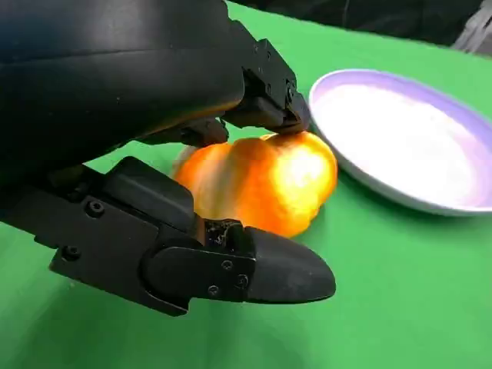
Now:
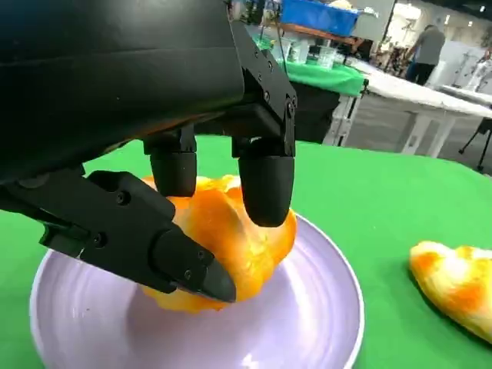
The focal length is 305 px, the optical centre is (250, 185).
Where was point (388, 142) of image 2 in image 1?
out of view
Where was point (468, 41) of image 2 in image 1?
out of view
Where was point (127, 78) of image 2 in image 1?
on the gripper
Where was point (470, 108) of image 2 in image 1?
out of view
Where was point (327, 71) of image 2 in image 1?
out of view
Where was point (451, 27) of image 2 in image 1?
out of view
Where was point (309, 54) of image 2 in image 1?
out of view
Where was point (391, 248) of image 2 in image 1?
out of view
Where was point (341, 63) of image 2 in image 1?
out of view
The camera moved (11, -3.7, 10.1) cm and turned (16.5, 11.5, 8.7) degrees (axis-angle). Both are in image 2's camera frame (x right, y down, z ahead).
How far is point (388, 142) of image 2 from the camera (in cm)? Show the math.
Same point in image 1: out of view, so can't triangulate
Depth by eye: about 309.0 cm
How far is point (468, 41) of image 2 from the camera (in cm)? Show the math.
Same point in image 1: out of view, so can't triangulate
Depth by eye: about 447.0 cm
